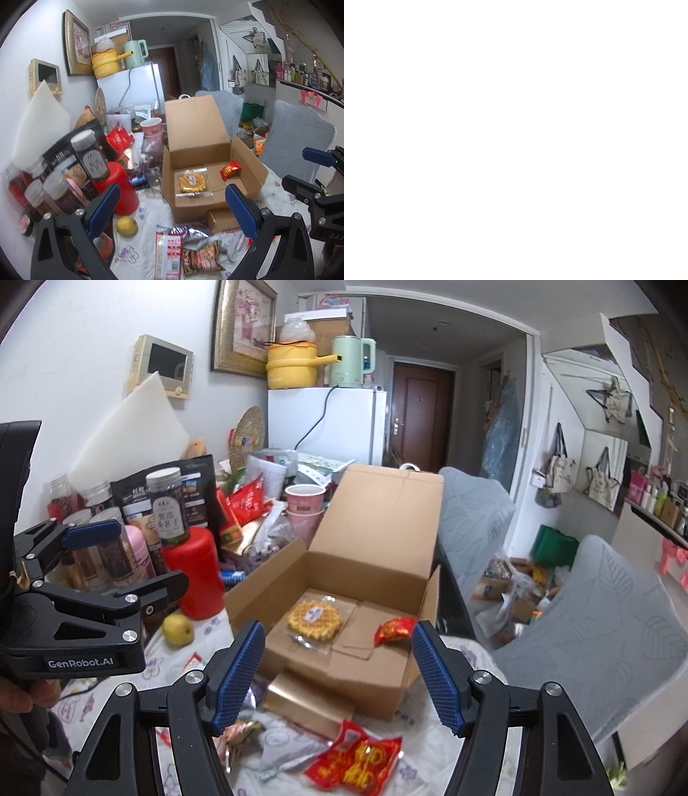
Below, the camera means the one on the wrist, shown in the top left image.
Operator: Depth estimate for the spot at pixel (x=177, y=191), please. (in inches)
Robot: Approximately 16.1 inches.
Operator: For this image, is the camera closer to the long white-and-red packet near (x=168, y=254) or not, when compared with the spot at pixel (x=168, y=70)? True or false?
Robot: True.
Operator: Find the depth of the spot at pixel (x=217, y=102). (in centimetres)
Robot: Approximately 80.8 centimetres.
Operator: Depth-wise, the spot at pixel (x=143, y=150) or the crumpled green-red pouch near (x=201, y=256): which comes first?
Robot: The crumpled green-red pouch near (x=201, y=256).
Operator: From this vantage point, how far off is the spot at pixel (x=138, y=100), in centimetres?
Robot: Approximately 100.0 centimetres.
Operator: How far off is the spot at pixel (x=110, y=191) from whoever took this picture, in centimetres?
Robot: Approximately 9.2 centimetres.
